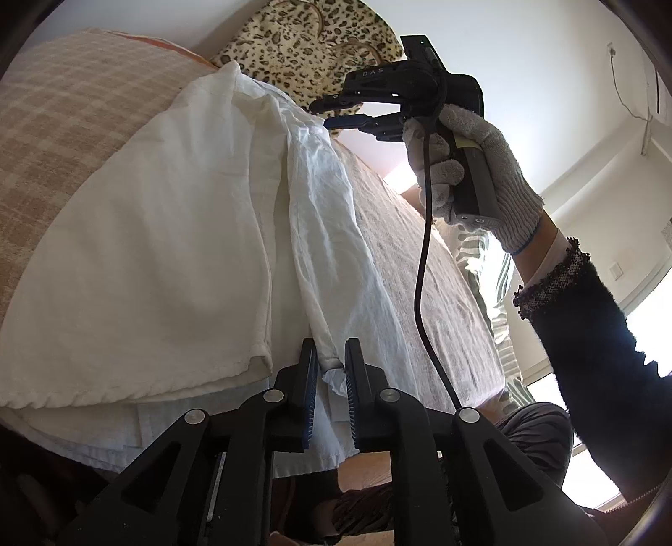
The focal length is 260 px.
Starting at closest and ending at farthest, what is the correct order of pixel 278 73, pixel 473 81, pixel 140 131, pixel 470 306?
pixel 140 131 → pixel 473 81 → pixel 278 73 → pixel 470 306

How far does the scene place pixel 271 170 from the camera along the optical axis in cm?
21.3

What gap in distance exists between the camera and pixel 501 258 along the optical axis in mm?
1001

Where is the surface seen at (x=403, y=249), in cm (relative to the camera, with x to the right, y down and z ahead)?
(11.7, -4.9, 40.6)

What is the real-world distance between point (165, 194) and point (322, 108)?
0.676 feet

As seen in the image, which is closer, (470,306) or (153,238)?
(153,238)

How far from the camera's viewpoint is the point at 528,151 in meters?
0.789

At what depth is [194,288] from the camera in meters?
0.097

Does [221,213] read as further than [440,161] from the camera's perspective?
No

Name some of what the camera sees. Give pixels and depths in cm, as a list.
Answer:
- white cloth (332, 370): 12.1 cm
- garment (306, 140): 28.1 cm

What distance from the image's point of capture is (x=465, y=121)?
16.2cm

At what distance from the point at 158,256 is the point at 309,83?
58.0cm

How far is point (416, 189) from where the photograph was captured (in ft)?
3.019

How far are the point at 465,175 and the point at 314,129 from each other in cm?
24.3

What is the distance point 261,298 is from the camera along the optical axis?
4.31 inches

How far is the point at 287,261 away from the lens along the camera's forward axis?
0.164 metres

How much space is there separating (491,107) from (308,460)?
3.439 feet

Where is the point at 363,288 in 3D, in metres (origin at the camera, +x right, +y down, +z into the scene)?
(0.021, 0.006, 0.164)
